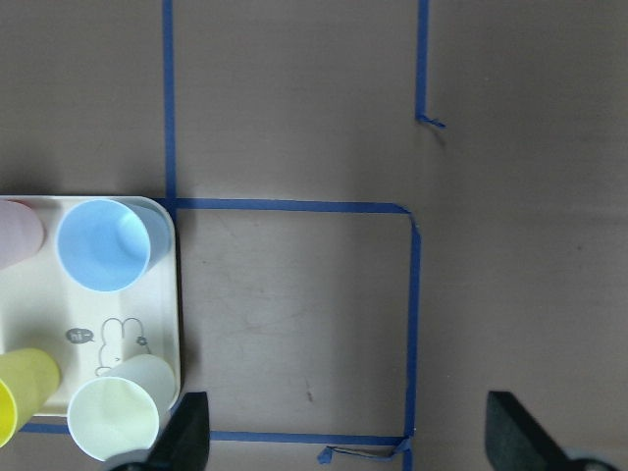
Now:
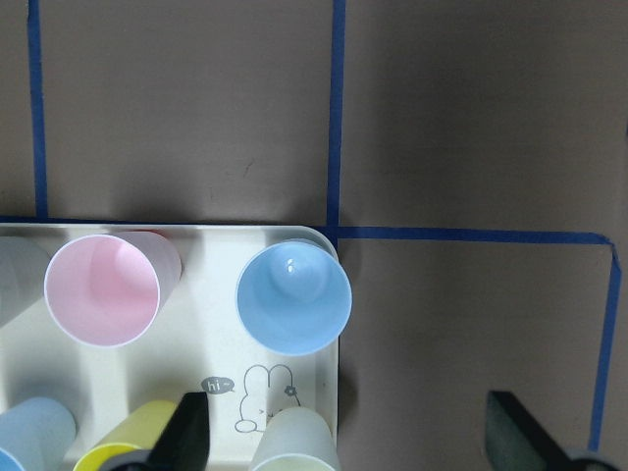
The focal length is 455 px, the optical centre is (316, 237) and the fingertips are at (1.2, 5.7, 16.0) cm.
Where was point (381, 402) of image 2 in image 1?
[219, 354]
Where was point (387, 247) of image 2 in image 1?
[217, 216]
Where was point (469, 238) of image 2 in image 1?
[288, 208]
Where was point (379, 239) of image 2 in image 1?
[210, 209]
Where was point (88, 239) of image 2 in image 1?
out of view
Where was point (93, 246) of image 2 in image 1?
out of view
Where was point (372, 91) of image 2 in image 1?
[198, 84]
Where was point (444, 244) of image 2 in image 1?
[266, 213]
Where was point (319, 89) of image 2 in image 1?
[154, 83]
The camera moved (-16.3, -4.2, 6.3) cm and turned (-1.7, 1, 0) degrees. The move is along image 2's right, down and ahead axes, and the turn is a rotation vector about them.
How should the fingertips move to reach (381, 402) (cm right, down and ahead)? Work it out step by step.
Match in image 1: (219, 354)
Lens distortion: small
Without the rotation = (219, 354) rotated by (1.7, -1, 0) degrees = (211, 340)
Disparity in x = 211 - 381 = -170 px
Pixels from centre = 211 - 316 = -105 px
Depth = (focal length * move right - pixels from centre * move ahead) / disparity = (455 * (-16.3) - (-105) * 6.3) / (-170) = (-7416.5 - (-661.5)) / (-170) = -6755 / (-170) = 39.7 cm
Right of the camera = (x - centre x) * depth / focal length = (381 - 316) * 39.7 / 455 = 5.7 cm
Down from the camera = (y - centre y) * depth / focal length = (402 - 237) * 39.7 / 455 = 14.4 cm
Offset = (right, down, depth) - fingertips = (5.7, 14.4, 39.7) - (1.2, 5.7, 16.0) = (4.5, 8.7, 23.7) cm
Would the fingertips close on that exact spot? no
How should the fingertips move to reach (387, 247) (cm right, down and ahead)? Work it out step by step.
Match in image 1: (217, 216)
Lens distortion: small
Without the rotation = (217, 216) rotated by (1.7, -1, 0) degrees = (208, 202)
Disparity in x = 208 - 387 = -179 px
Pixels from centre = 208 - 316 = -108 px
Depth = (focal length * move right - pixels from centre * move ahead) / disparity = (455 * (-16.3) - (-108) * 6.3) / (-179) = (-7416.5 - (-680.4)) / (-179) = -6736.1 / (-179) = 37.6 cm
Right of the camera = (x - centre x) * depth / focal length = (387 - 316) * 37.6 / 455 = 5.9 cm
Down from the camera = (y - centre y) * depth / focal length = (247 - 237) * 37.6 / 455 = 0.8 cm
Offset = (right, down, depth) - fingertips = (5.9, 0.8, 37.6) - (1.2, 5.7, 16.0) = (4.7, -4.9, 21.6) cm
Would the fingertips close on that exact spot? no
